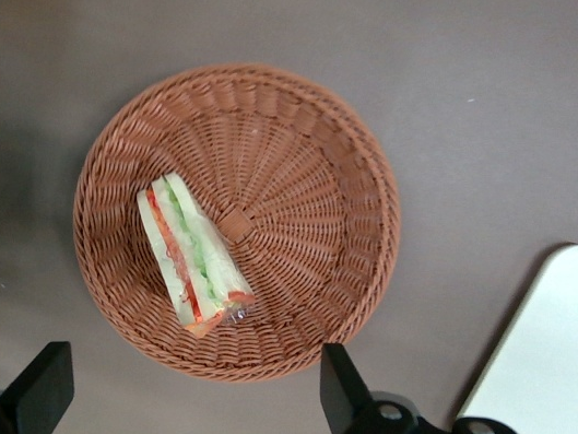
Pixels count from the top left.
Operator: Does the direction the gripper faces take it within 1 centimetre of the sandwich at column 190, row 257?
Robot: no
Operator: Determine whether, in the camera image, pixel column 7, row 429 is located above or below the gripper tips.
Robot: In the camera image, pixel column 7, row 429 is below the gripper tips.
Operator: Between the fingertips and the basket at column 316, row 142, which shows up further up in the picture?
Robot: The basket at column 316, row 142 is further up in the picture.
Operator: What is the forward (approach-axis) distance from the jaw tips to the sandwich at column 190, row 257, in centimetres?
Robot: 18.2 centimetres more.
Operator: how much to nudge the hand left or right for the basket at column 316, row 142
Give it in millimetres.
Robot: Roughly 94 millimetres right.
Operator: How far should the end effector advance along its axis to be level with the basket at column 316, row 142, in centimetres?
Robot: Roughly 25.3 centimetres.
